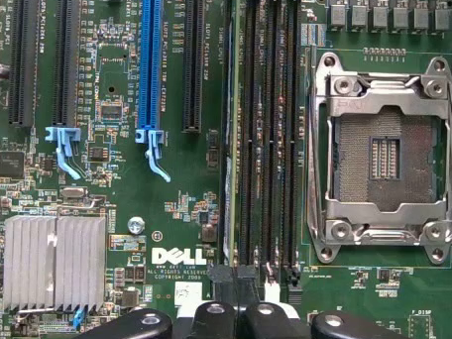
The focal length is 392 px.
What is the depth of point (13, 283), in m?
0.178
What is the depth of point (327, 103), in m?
0.189
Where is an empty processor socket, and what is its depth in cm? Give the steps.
Location: (387, 157)
Endpoints: (385, 244), (386, 73)
Apparent size = sqrt((386 - 385)^2 + (244 - 73)^2) = 171 px
Real size: about 8.4 cm
Depth = focal length * real size / apparent size = 392 * 8.4 / 171 = 19.3 cm
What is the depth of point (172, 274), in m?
0.190
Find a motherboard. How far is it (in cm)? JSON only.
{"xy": [115, 186], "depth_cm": 19.0}
